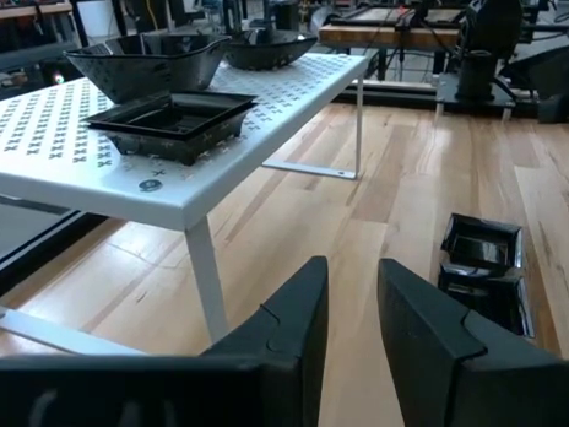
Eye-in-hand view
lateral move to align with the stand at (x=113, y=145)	left 12 centimeters
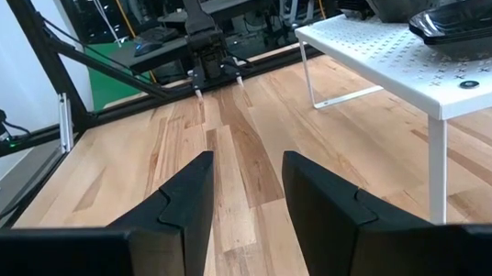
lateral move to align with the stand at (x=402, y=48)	right 15 centimeters
